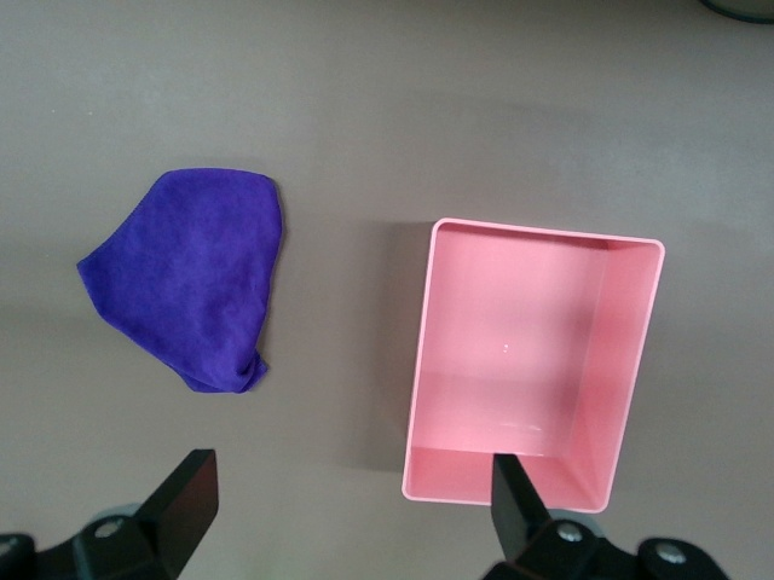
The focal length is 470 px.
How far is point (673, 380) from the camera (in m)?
0.611
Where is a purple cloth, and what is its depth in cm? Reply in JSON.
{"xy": [195, 291], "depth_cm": 57.1}
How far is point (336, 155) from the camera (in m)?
0.543
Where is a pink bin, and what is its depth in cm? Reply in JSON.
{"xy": [531, 363], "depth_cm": 59.9}
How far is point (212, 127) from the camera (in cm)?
53.5
